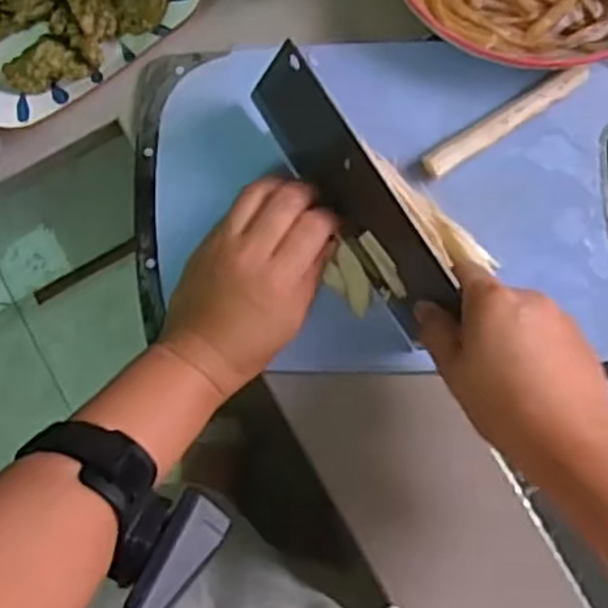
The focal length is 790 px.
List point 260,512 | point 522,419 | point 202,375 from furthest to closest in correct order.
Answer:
point 260,512, point 202,375, point 522,419

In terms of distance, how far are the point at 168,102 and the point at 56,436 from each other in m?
0.234

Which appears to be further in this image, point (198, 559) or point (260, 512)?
point (260, 512)

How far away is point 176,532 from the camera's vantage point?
0.417 m

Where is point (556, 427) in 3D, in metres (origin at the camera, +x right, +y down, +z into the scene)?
(0.113, 0.053, 0.388)

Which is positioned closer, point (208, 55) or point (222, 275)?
point (222, 275)

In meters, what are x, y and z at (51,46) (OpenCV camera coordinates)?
(-0.161, -0.164, 0.475)

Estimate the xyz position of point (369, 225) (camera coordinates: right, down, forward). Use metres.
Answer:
(0.038, -0.049, 0.481)

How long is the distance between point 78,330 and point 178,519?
0.927 metres

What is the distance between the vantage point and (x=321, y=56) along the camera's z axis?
0.528 metres

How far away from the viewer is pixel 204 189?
523 millimetres

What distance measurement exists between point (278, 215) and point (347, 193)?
0.153ft

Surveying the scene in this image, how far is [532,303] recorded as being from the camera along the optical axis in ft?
1.403

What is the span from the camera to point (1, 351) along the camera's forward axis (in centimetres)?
129.2

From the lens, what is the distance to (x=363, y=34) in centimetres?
55.8

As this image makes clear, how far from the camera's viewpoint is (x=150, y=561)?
405mm

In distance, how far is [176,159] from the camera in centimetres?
51.6

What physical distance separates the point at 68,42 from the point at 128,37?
44mm

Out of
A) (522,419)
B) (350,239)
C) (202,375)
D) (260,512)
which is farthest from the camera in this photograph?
(260,512)

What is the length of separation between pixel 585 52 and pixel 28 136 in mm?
364

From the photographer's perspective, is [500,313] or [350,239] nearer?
[500,313]

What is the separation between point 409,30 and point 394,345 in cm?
22.4

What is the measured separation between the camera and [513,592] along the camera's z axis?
21.07 inches
